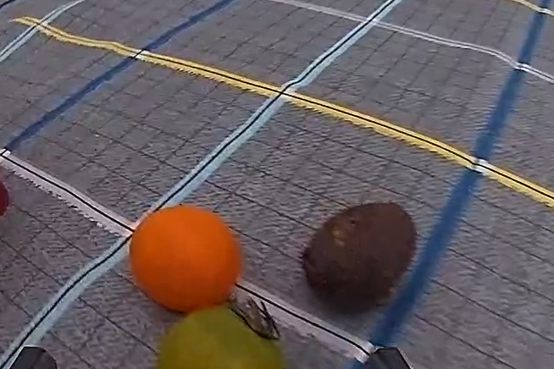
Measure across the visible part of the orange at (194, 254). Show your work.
Physical span ≈ 3.5 cm
Opposite edges: (132, 271), (237, 244)
Apparent span = √((237 - 132)² + (271 - 244)²) = 108 px
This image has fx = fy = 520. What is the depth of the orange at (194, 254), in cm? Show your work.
Distance from the camera = focal length × physical span / apparent span = 520 × 3.5 / 108 = 16.9 cm
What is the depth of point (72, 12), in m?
0.372
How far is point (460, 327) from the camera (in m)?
0.159
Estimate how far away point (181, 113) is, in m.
0.261
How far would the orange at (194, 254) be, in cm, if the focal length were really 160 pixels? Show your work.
Distance from the camera = focal length × physical span / apparent span = 160 × 3.5 / 108 = 5.2 cm
